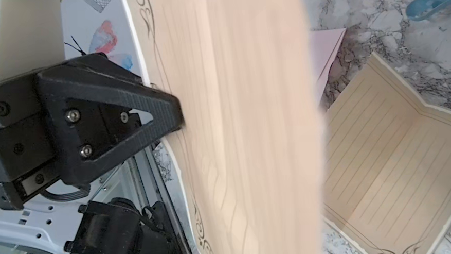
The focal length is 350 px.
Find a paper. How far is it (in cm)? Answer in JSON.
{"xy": [411, 154], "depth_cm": 41.0}
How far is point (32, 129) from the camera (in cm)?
18.4
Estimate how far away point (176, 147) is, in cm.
20.6
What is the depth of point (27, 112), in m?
0.179
